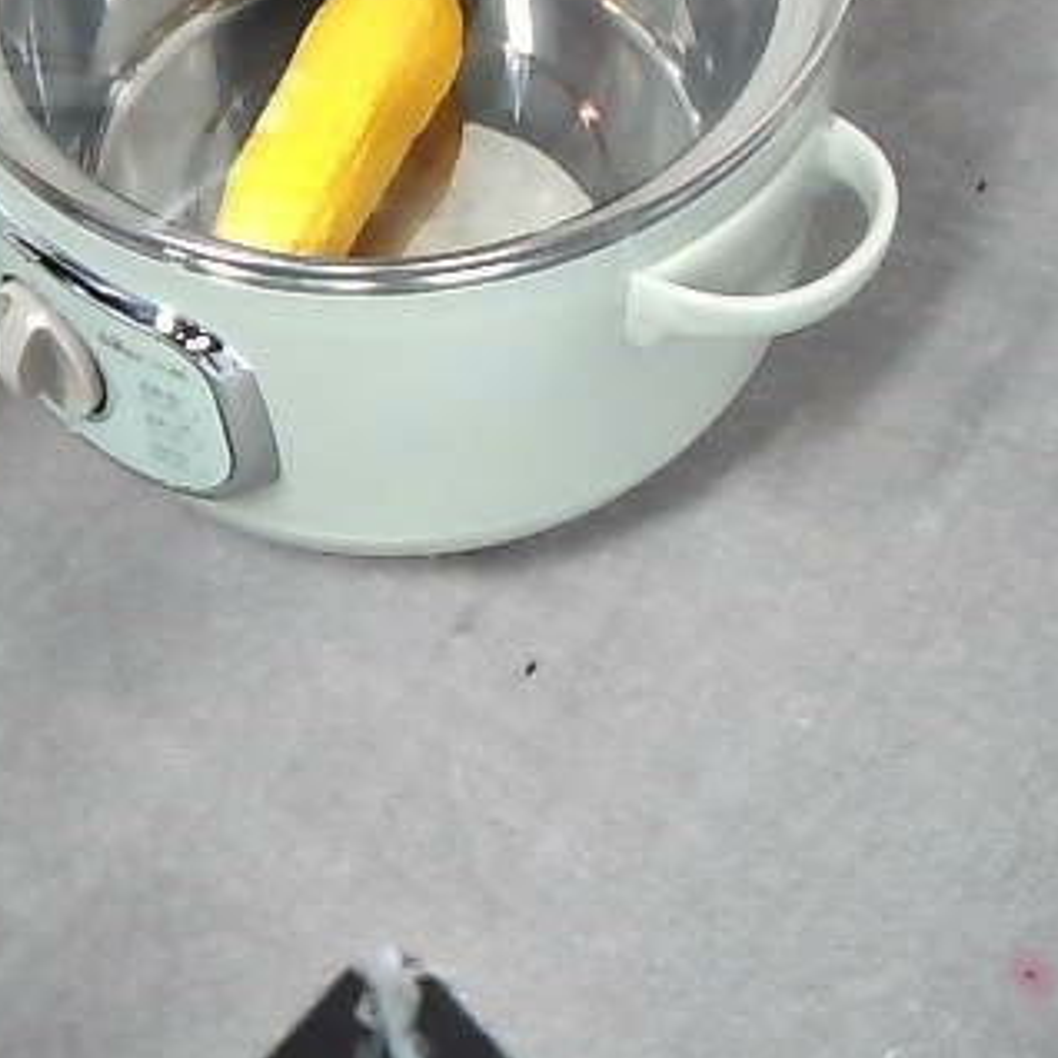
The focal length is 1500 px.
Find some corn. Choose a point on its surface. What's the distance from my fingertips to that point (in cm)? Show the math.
Where the fingertips would meet: pixel (401, 1003), depth ~ 13.4 cm
Corn: pixel (341, 91), depth ~ 42.0 cm
Ahead = object depth - fingertip depth = 42.0 - 13.4 = 28.6 cm
Right of the fingertips ~ -1.7 cm
Down from the fingertips ~ -20.0 cm
Total distance = sqrt(ahead**2 + right**2 + down**2) = sqrt(28.6**2 + (-1.7)**2 + (-20.0)**2) = 34.9 cm
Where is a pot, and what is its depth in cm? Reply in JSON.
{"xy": [410, 390], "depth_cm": 36.9}
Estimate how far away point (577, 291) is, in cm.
35.1
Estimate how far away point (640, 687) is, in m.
0.442
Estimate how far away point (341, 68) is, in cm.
42.2
